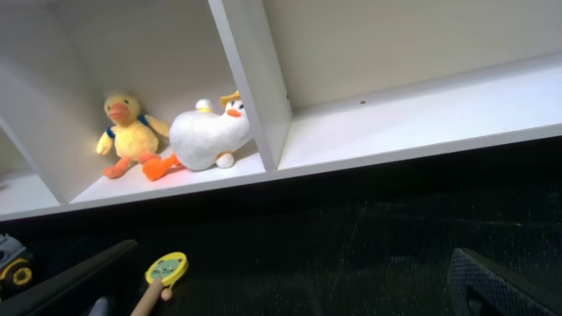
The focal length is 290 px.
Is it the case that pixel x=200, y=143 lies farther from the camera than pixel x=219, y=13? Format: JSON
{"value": true}

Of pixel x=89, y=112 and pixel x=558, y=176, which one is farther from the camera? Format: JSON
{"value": "pixel x=89, y=112"}

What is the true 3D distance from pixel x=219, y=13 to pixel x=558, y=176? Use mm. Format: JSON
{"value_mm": 391}

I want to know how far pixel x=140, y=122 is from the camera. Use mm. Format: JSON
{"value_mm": 465}

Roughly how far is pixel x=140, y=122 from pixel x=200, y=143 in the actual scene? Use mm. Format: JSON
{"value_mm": 182}

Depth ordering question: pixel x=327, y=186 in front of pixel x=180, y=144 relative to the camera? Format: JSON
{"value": false}

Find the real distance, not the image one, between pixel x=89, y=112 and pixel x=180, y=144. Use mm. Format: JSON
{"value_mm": 219}

